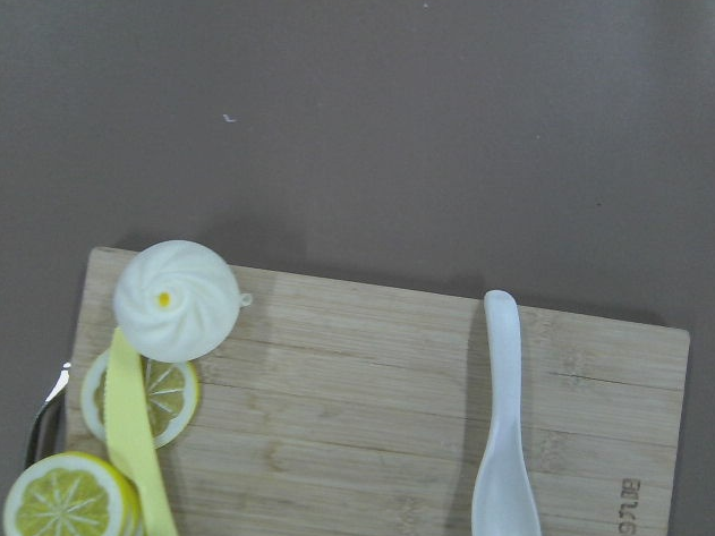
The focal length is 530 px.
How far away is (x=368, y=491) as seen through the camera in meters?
0.280

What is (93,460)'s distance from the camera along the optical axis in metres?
0.260

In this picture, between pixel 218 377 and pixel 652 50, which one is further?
pixel 652 50

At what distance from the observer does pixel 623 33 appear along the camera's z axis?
31.4 centimetres

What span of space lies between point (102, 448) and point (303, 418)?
104mm

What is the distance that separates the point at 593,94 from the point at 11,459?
0.390 m

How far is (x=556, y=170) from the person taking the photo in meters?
0.309

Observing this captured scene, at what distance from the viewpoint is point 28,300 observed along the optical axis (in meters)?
0.292

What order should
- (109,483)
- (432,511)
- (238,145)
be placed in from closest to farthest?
(109,483) → (432,511) → (238,145)

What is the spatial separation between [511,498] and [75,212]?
0.281m

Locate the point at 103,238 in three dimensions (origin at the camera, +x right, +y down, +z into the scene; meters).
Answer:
(-0.142, -0.016, 0.296)

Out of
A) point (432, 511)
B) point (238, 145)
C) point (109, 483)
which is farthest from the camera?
point (238, 145)

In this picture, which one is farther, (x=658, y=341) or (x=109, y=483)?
(x=658, y=341)

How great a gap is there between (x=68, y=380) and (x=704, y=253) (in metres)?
0.365

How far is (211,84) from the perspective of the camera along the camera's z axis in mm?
302

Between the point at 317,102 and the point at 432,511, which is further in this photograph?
the point at 317,102

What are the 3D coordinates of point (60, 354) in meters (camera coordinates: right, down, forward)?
(-0.164, 0.048, 0.292)

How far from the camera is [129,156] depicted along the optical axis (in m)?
0.298

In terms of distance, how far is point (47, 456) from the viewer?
0.947 feet

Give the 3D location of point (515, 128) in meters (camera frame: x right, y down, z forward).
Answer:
(0.092, -0.082, 0.309)

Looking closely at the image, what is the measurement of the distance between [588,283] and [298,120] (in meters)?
0.193

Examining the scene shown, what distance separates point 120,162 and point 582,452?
302 millimetres

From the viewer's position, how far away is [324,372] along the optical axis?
28.3cm
